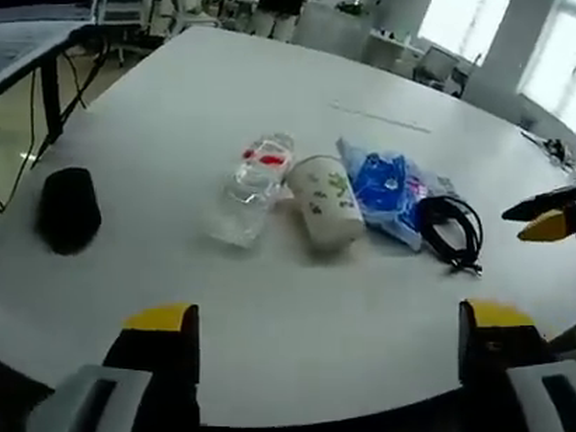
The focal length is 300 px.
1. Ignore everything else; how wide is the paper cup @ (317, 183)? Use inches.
~2.1 inches
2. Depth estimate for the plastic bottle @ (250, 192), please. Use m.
~0.277 meters
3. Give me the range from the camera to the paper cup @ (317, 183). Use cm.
~29.3 centimeters
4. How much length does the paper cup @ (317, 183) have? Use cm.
~9.6 centimeters
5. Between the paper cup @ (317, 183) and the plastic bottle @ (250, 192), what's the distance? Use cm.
~6.7 centimeters
